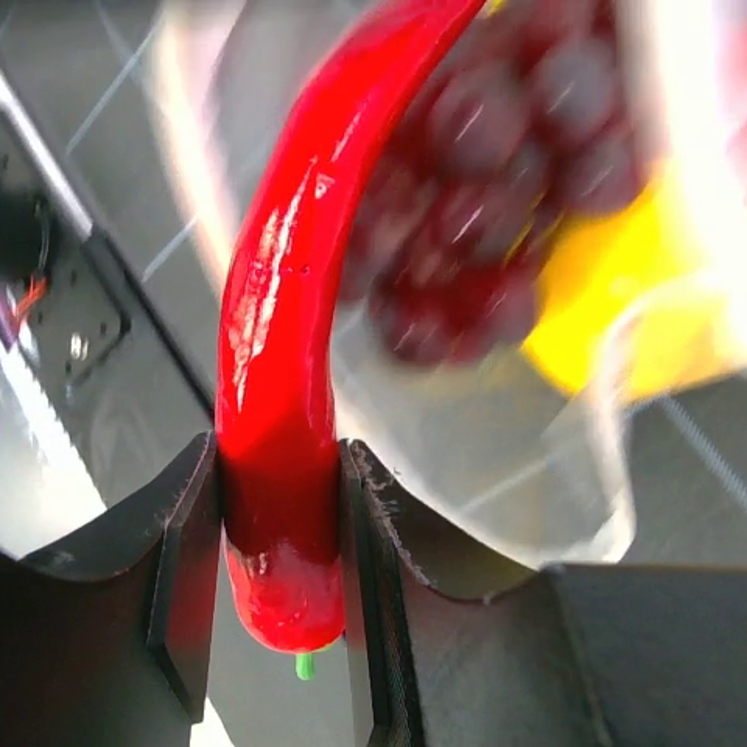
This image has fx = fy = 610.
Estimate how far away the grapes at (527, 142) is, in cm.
13.3
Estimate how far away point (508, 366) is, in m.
0.268
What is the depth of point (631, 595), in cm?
3.3
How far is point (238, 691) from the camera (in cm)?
35.6
